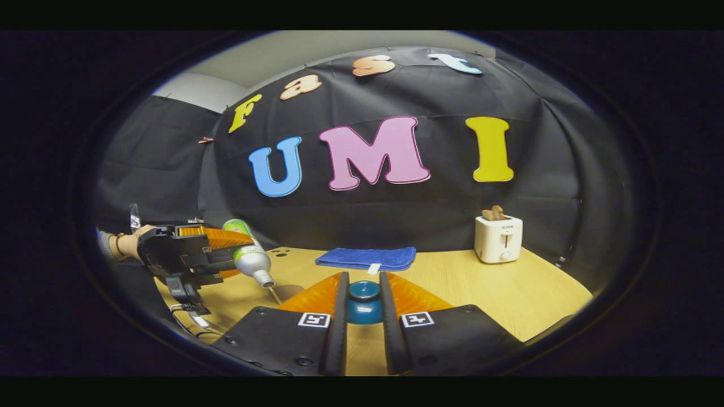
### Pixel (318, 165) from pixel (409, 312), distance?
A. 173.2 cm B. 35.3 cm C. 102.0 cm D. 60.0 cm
D. 60.0 cm

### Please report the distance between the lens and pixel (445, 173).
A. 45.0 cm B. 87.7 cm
A. 45.0 cm

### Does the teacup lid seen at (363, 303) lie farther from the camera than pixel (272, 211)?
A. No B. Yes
A. No

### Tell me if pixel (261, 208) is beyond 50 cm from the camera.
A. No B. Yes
B. Yes

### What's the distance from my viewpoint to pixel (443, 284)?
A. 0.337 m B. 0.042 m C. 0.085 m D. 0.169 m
A. 0.337 m

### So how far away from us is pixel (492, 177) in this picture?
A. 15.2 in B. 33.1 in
A. 15.2 in

